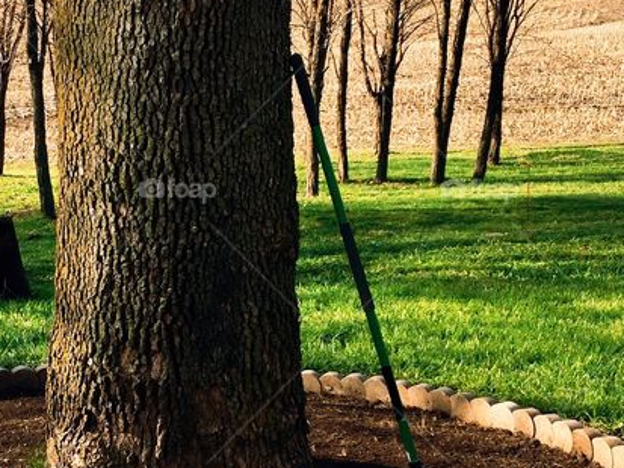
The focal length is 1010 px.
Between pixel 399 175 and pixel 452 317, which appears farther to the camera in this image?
pixel 399 175

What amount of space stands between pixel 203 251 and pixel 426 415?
2034mm

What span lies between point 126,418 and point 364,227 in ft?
29.4

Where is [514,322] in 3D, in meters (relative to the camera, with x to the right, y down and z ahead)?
(1.36, 0.61, 7.18)

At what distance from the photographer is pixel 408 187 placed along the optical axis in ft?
55.0

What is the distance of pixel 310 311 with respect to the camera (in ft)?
24.4

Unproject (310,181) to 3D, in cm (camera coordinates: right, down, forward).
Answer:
(-5, -76, 1503)

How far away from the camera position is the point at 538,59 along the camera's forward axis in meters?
35.7

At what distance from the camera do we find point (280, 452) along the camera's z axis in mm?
3490

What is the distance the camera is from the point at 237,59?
330 cm

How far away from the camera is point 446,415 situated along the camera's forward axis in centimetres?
498

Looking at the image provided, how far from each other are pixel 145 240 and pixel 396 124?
85.1 feet

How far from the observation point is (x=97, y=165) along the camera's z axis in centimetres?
330

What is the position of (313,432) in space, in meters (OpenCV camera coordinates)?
(0.00, 0.87, 4.41)

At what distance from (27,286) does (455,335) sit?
11.2ft

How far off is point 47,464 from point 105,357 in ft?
1.87

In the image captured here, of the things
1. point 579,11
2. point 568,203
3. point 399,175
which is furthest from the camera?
point 579,11

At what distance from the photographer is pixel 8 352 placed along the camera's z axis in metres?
6.07

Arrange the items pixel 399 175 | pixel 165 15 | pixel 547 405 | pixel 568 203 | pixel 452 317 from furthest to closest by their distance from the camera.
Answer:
1. pixel 399 175
2. pixel 568 203
3. pixel 452 317
4. pixel 547 405
5. pixel 165 15

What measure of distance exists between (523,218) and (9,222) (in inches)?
277

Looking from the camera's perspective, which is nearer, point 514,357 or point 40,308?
point 514,357

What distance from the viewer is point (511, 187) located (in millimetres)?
16828

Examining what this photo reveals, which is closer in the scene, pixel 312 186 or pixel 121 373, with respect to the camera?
pixel 121 373
